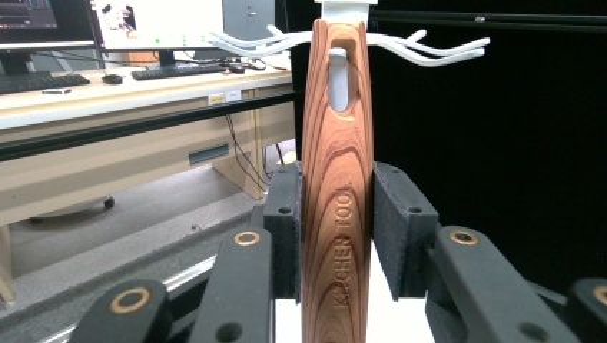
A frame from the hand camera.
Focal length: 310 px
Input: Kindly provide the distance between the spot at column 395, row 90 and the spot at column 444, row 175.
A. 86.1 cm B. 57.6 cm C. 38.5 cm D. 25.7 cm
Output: C
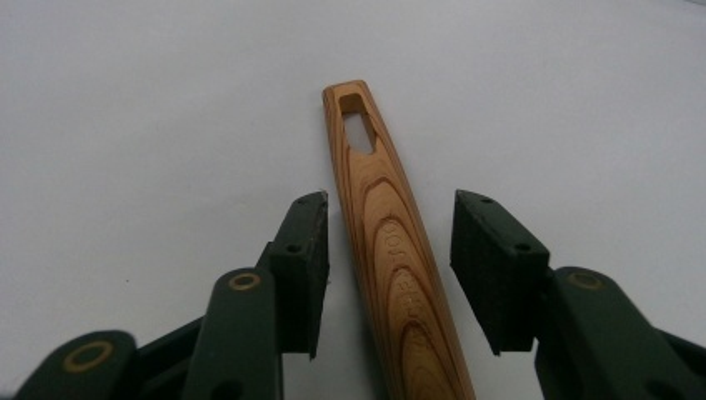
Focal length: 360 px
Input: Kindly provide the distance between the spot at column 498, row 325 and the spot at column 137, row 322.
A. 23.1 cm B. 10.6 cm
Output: B
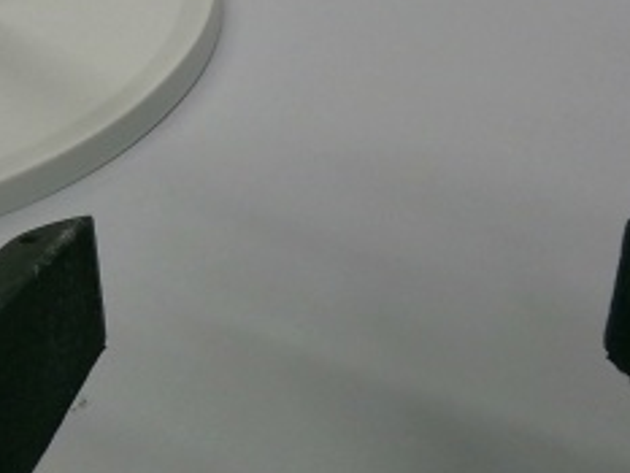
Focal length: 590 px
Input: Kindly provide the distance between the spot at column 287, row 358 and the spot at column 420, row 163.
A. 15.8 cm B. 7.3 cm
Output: B
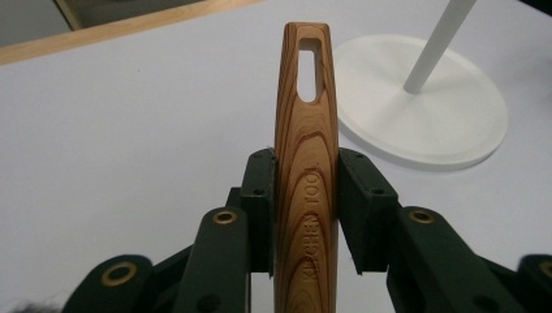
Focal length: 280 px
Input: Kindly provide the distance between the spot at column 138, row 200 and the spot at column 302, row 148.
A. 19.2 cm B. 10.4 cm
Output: A
